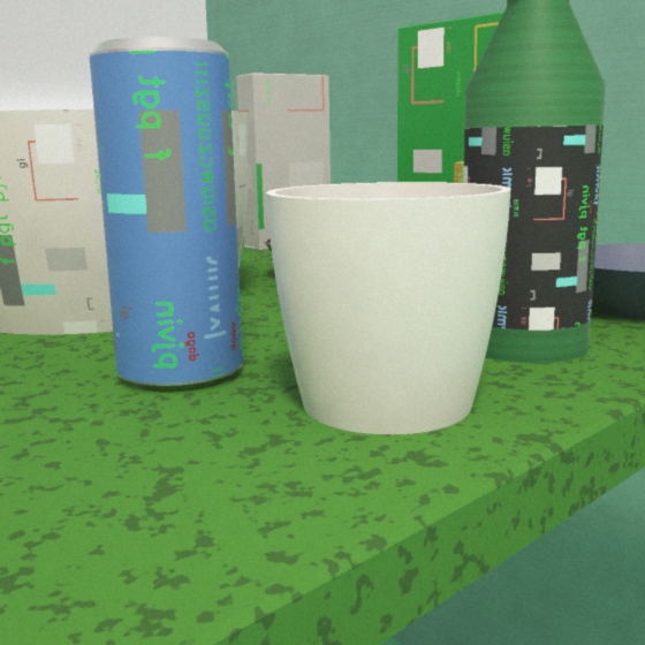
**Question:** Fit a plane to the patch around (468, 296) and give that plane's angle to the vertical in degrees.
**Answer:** 7

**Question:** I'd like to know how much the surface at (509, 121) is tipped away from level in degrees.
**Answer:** 89

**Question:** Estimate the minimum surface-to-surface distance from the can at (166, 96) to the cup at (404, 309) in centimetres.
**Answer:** 2.5

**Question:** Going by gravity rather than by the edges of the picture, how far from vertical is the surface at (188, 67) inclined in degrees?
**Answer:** 0

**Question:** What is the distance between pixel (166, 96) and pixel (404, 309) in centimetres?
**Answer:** 11.9

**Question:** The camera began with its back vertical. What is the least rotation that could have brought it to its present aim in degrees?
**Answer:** 14

